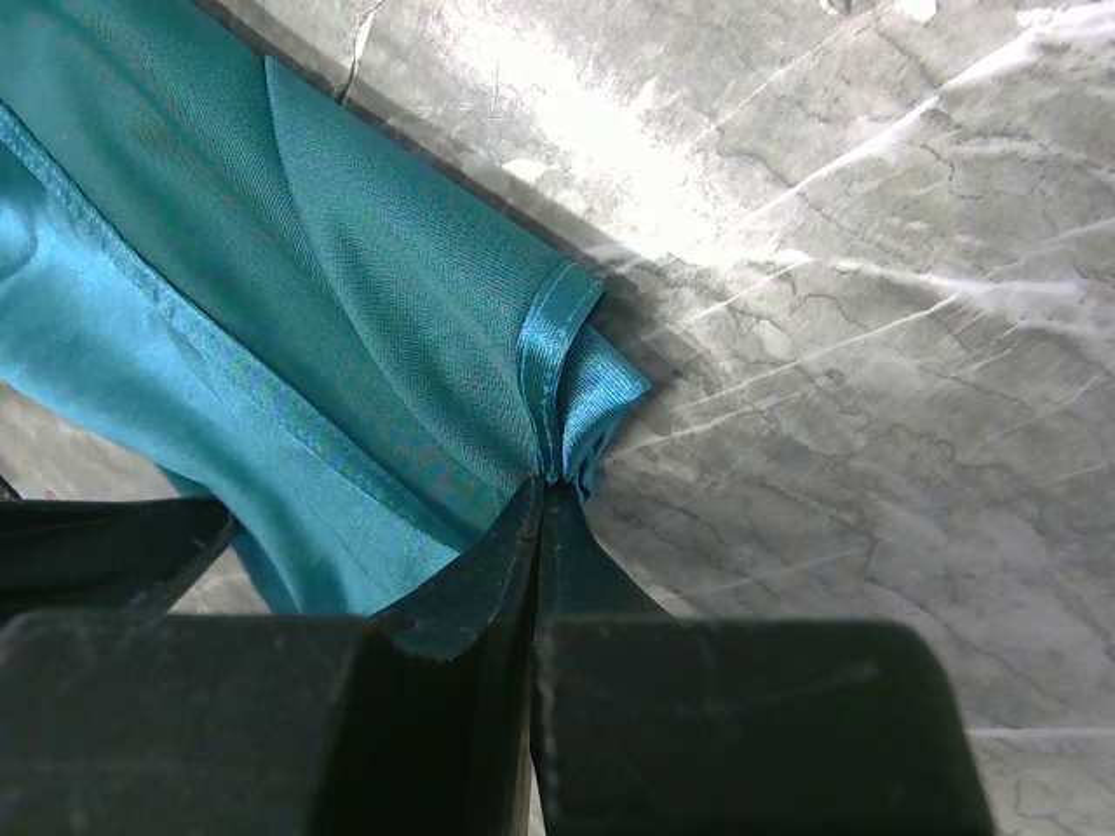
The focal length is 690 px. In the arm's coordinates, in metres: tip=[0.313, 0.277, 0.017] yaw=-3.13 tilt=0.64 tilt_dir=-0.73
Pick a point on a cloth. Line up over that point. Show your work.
Cloth: at (250, 291)
Going straight down, the gripper lands at: (558, 487)
Gap right in the image ≈ -0.078 m
Gap up in the image ≈ 0.037 m
Image right, in the arm's axes = (cos(yaw), sin(yaw)) = (cos(-3.13), sin(-3.13)) = (-1.000, -0.012)
Image up, in the arm's axes = (-sin(yaw), cos(yaw)) = (0.012, -1.000)
Move = gap right × image right + gap up × image up = -0.078 × (-1.000, -0.012) + 0.037 × (0.012, -1.000) = (0.078, -0.036) m
New position = tip + move = (0.313, 0.277) + (0.078, -0.036) = (0.391, 0.241) m
Length of the move = √(0.078² + (-0.036)²) = 0.086 m
Lined up to begin with (within 0.02 m)? 0.086 ≥ 0.02, so no
